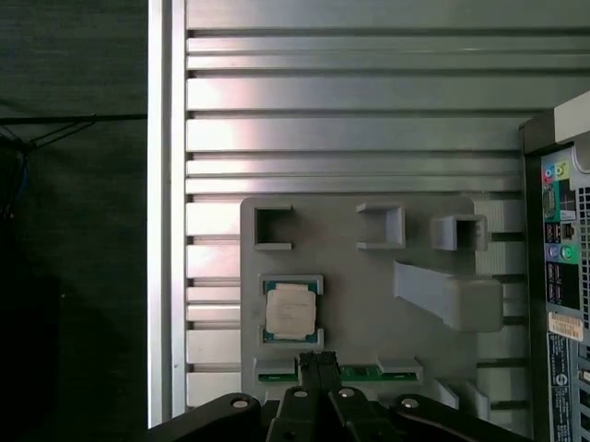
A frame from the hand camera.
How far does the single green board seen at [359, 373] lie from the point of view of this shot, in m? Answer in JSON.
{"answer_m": 0.319}
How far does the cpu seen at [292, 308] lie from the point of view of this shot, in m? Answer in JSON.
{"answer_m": 0.320}
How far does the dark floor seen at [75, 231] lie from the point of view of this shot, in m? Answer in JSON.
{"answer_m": 1.178}
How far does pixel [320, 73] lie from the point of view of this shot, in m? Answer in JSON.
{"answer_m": 0.351}
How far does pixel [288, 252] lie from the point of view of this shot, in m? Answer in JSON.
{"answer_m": 0.337}
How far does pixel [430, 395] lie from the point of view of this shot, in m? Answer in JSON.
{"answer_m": 0.331}
